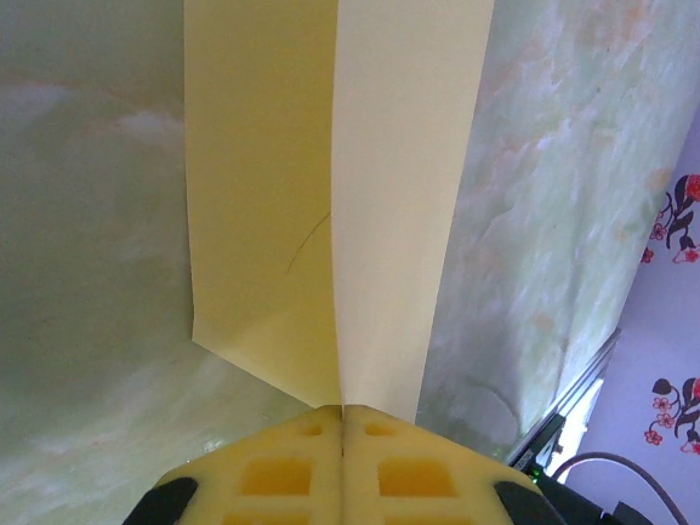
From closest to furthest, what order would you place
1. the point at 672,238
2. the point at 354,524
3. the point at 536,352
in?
the point at 354,524 → the point at 536,352 → the point at 672,238

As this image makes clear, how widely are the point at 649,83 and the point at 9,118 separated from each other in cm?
36.0

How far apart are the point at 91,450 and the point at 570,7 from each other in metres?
0.21

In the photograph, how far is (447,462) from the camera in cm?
7.0

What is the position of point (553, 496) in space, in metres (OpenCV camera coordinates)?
(0.162, 0.186, 0.383)

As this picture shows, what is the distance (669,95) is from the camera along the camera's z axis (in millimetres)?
365

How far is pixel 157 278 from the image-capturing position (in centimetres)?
9.0

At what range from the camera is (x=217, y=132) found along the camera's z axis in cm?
8.3

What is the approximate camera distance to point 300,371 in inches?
3.87

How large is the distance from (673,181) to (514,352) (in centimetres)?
40.4

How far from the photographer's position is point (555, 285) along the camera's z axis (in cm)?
30.7

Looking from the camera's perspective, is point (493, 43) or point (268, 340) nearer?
point (268, 340)

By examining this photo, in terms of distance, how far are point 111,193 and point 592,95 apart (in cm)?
23.8

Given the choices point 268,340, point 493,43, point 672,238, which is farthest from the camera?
point 672,238

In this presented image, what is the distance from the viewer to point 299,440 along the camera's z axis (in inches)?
2.99

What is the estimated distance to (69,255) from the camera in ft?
0.25

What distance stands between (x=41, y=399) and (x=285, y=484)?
46mm

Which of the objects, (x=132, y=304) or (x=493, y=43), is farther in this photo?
(x=493, y=43)

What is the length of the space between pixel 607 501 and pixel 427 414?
63.2 centimetres

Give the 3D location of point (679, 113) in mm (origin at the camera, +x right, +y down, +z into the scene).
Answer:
(292, -132, 422)

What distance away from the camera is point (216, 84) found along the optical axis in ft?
0.26

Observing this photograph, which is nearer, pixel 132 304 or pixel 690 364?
pixel 132 304

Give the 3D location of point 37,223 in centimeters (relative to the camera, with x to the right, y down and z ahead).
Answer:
(-4.8, -0.6, 7.1)
